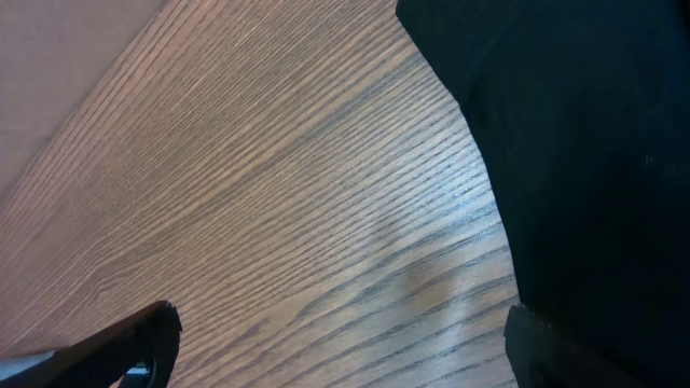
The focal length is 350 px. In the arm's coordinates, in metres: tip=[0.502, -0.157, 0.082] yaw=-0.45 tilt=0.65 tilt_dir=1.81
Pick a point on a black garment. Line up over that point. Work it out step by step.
Black garment: at (562, 70)
Going straight down, the gripper lands at: (419, 271)
Offset right in the picture ≈ 0.063 m
Offset up in the picture ≈ 0.086 m
Picture right, in the arm's axes = (cos(yaw), sin(yaw)) = (cos(-0.45), sin(-0.45)) = (0.900, -0.435)
Picture up, in the arm's axes = (-sin(yaw), cos(yaw)) = (0.435, 0.900)
Move = offset right × picture right + offset up × picture up = 0.063 × (0.900, -0.435) + 0.086 × (0.435, 0.900) = (0.094, 0.050) m
New position = tip + move = (0.502, -0.157) + (0.094, 0.050) = (0.596, -0.107) m
Distance to move = √(0.094² + 0.050²) = 0.106 m
Lined up to begin with (within 0.02 m)? 0.106 ≥ 0.02, so no
